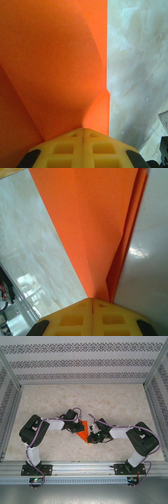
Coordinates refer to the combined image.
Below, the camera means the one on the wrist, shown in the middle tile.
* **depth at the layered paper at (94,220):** 2.8 inches.
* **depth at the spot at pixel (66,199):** 3.3 inches.
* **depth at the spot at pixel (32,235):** 5.5 inches.
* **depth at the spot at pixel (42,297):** 6.9 inches.
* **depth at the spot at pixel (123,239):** 2.4 inches.
